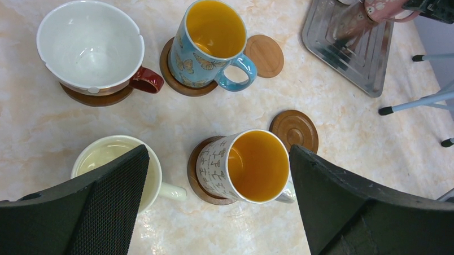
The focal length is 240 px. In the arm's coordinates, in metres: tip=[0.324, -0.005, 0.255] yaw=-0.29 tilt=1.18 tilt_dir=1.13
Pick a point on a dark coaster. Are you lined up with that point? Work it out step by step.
Dark coaster: pixel (212, 198)
Going straight down, the gripper lands at: (162, 174)
Error right in the image ≈ 0.076 m
Error up in the image ≈ -0.036 m
Image right, in the arm's axes = (cos(yaw), sin(yaw)) = (cos(-0.29), sin(-0.29)) = (0.958, -0.286)
Image up, in the arm's axes = (-sin(yaw), cos(yaw)) = (0.286, 0.958)
Move = error right × image right + error up × image up = 0.076 × (0.958, -0.286) + (-0.036) × (0.286, 0.958) = (0.063, -0.056) m
New position = tip + move = (0.324, -0.005) + (0.063, -0.056) = (0.387, -0.061) m
Distance to move = √(0.063² + (-0.056)²) = 0.084 m
Lined up (within 0.02 m)? 0.084 ≥ 0.02, so no
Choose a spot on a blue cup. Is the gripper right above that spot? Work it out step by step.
Blue cup: pixel (212, 39)
Going straight down, the gripper lands at: (162, 174)
Error right in the image ≈ 0.048 m
Error up in the image ≈ 0.193 m
Image right, in the arm's axes = (cos(yaw), sin(yaw)) = (cos(-0.29), sin(-0.29)) = (0.958, -0.286)
Image up, in the arm's axes = (-sin(yaw), cos(yaw)) = (0.286, 0.958)
Move = error right × image right + error up × image up = 0.048 × (0.958, -0.286) + 0.193 × (0.286, 0.958) = (0.101, 0.171) m
New position = tip + move = (0.324, -0.005) + (0.101, 0.171) = (0.425, 0.166) m
Distance to move = √(0.101² + 0.171²) = 0.199 m
Lined up (within 0.02 m)? 0.199 ≥ 0.02, so no
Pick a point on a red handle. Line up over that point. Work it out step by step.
Red handle: pixel (147, 81)
Going straight down, the gripper lands at: (162, 174)
Error right in the image ≈ -0.038 m
Error up in the image ≈ 0.108 m
Image right, in the arm's axes = (cos(yaw), sin(yaw)) = (cos(-0.29), sin(-0.29)) = (0.958, -0.286)
Image up, in the arm's axes = (-sin(yaw), cos(yaw)) = (0.286, 0.958)
Move = error right × image right + error up × image up = -0.038 × (0.958, -0.286) + 0.108 × (0.286, 0.958) = (-0.006, 0.114) m
New position = tip + move = (0.324, -0.005) + (-0.006, 0.114) = (0.318, 0.109) m
Distance to move = √((-0.006)² + 0.114²) = 0.114 m
Lined up to begin with (within 0.02 m)? 0.114 ≥ 0.02, so no
